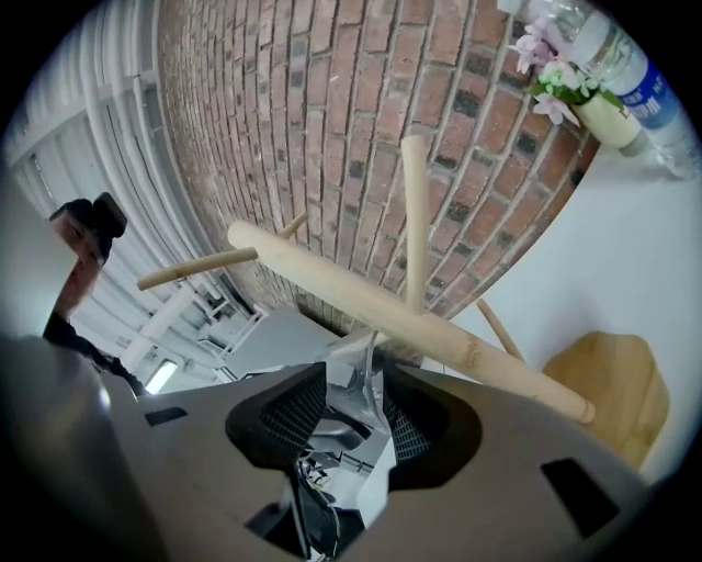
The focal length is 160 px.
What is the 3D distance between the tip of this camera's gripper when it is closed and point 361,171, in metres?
0.372

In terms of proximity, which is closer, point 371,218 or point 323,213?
point 371,218

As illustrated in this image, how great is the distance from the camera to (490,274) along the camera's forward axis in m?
0.327

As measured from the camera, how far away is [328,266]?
82mm

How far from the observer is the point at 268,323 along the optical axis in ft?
2.843

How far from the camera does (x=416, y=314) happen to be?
7.1cm

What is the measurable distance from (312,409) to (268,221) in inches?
27.37

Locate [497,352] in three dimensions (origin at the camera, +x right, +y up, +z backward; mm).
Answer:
(73, -34, -64)

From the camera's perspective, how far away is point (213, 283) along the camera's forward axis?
1.403 metres

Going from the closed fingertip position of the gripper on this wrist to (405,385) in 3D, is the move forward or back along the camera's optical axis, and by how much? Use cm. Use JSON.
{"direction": "back", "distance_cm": 3.3}

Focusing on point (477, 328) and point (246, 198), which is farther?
point (246, 198)

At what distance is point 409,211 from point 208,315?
231.8 cm

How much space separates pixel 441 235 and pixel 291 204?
0.449 m

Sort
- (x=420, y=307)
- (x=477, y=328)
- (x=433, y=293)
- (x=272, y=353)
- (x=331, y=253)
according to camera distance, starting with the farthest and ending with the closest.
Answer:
(x=272, y=353), (x=331, y=253), (x=433, y=293), (x=477, y=328), (x=420, y=307)

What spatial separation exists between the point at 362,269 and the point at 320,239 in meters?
0.171

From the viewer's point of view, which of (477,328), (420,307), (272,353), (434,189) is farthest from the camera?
(272,353)

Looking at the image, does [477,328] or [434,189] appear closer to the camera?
[434,189]

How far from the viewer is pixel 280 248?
0.279 feet

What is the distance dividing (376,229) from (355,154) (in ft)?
0.608

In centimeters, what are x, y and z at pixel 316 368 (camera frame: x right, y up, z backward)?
(-2.1, -5.2, -9.4)

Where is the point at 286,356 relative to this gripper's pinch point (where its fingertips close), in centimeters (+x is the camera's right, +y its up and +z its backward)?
(-31.9, -31.4, -66.7)

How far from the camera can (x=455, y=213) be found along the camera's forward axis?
290mm

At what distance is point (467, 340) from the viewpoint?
6.6 centimetres

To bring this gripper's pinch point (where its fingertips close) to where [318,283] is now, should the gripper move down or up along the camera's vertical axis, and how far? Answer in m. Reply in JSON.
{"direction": "up", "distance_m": 0.053}

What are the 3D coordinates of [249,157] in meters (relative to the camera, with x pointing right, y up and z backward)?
(-0.338, 0.420, -0.425)

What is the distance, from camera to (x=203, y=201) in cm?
79.9

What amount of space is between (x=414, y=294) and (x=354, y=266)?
485 mm
